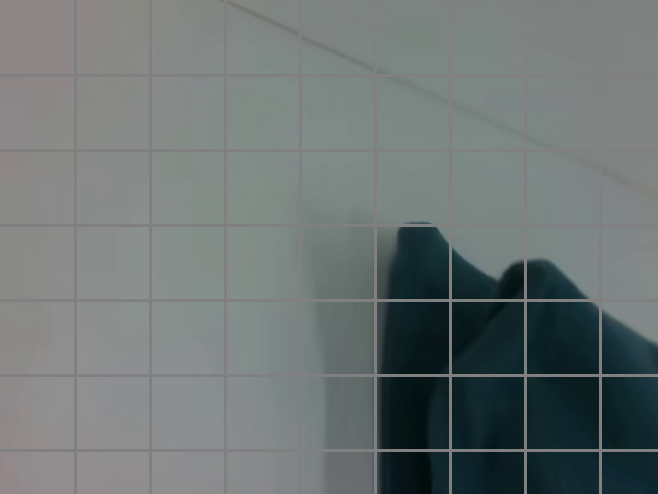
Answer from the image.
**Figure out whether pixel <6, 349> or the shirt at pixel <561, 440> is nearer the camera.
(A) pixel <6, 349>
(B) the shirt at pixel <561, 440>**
A

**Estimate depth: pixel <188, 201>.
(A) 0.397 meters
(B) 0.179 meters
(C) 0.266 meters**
C

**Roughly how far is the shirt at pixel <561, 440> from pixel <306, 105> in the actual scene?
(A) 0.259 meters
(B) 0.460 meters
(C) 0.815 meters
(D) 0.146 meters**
D

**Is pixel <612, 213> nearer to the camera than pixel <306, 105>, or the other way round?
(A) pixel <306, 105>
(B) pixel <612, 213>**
A

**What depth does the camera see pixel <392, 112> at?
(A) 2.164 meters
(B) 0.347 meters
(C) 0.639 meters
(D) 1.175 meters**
B

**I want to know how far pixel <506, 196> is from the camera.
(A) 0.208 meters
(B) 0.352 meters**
B

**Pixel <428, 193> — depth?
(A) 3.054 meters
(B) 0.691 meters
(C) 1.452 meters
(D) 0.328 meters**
D

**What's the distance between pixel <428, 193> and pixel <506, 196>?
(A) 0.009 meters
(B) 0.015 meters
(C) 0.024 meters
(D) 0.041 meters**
D

